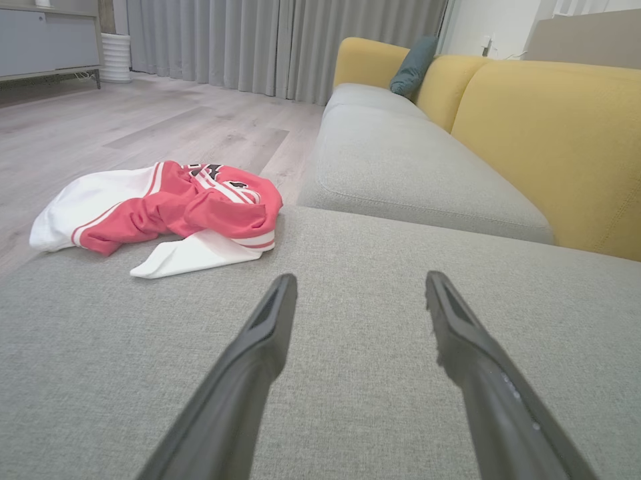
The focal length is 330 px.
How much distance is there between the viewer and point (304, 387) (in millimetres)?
218

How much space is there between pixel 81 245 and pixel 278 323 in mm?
317

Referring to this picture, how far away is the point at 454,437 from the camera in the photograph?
0.638 feet

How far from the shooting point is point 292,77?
3.57 m

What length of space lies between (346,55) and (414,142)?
207.1 centimetres

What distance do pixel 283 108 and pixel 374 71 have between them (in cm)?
93.9

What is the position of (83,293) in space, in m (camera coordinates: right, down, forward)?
(-0.193, 0.044, 0.283)

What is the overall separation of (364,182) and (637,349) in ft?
1.66

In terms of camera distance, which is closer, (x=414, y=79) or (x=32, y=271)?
(x=32, y=271)

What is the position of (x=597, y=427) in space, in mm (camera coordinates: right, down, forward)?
(199, 135, 201)

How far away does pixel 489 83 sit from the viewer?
1233 millimetres

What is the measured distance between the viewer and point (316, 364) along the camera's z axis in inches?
9.18

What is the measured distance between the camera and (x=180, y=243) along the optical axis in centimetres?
32.4

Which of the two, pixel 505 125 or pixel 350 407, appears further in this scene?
pixel 505 125

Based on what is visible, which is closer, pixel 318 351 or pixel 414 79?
pixel 318 351

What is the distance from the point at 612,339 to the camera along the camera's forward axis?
0.28m

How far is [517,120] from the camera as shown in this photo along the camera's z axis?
0.96 meters

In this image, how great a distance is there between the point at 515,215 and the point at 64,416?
29.40 inches

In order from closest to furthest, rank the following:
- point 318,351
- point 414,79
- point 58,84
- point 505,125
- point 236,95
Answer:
point 318,351, point 505,125, point 414,79, point 58,84, point 236,95

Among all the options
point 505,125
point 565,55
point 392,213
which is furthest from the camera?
point 565,55

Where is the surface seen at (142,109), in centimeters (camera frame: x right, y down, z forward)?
(-118.5, -87.9, 233.7)

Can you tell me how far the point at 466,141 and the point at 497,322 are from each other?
4.097 ft

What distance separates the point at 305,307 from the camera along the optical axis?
280 mm
